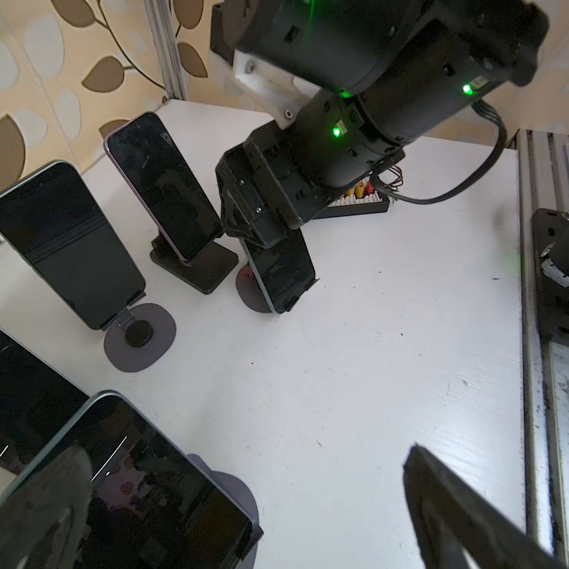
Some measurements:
If the gripper pulled the glossy black phone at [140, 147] sideways toward itself, which way would the glossy black phone slide, left or right, from the camera's view?
=> right
If the gripper was sweeping leftward in the camera view to line up with the glossy black phone and stopped now, which describes its error, overshot or stopped short?
=> stopped short
With 12 o'clock as straight ahead, which is closer to the direction of the stand at [140, 336] for a viewer at the camera looking where it looks: 9 o'clock or 3 o'clock?
=> 9 o'clock
